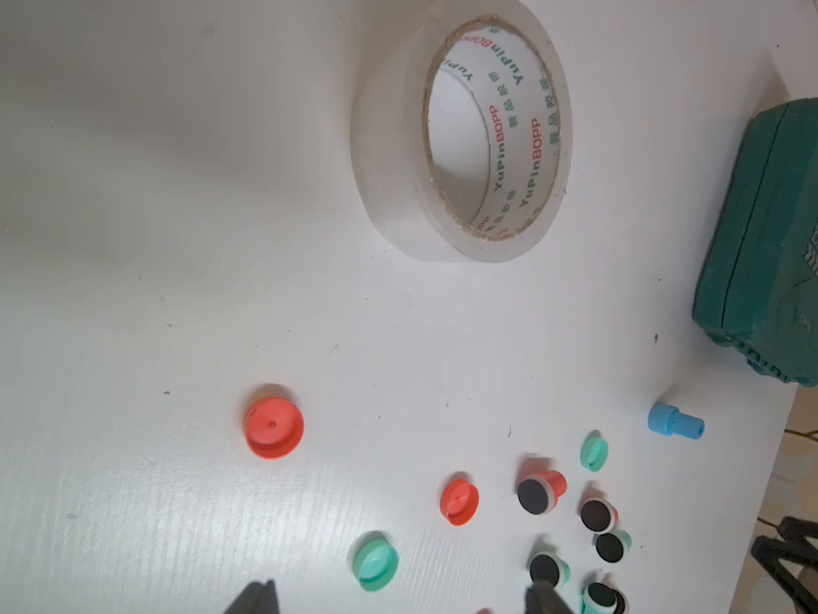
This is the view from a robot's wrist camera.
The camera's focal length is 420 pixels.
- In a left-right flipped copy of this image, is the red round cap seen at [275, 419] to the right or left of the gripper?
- Right
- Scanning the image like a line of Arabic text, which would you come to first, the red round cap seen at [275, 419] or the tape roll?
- The tape roll
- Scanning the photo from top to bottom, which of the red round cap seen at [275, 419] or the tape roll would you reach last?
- The red round cap
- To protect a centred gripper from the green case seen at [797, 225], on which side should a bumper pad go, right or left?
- Right
